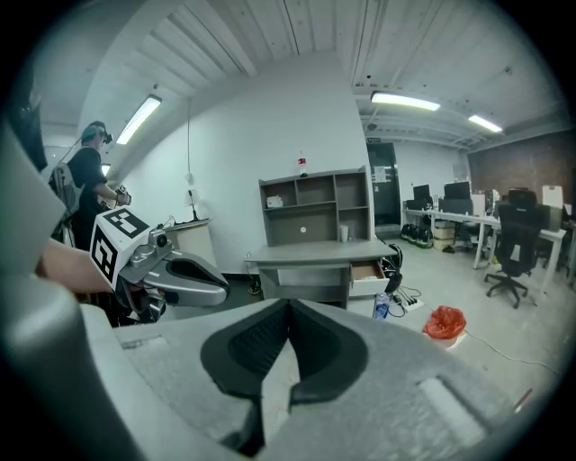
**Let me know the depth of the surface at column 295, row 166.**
44.8 in

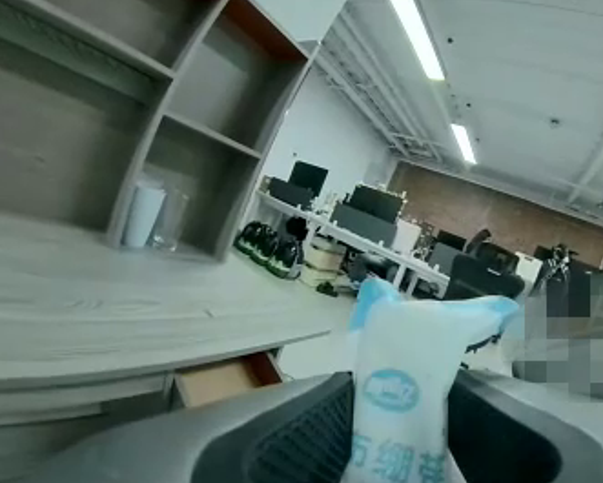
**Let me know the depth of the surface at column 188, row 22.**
20.3 in

